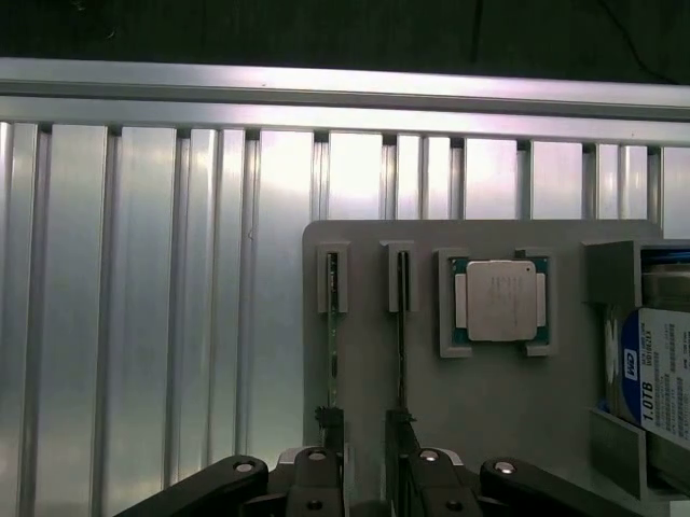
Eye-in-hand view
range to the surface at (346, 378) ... 23 cm
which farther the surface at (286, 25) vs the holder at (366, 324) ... the surface at (286, 25)
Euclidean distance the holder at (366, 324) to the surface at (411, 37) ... 110 cm
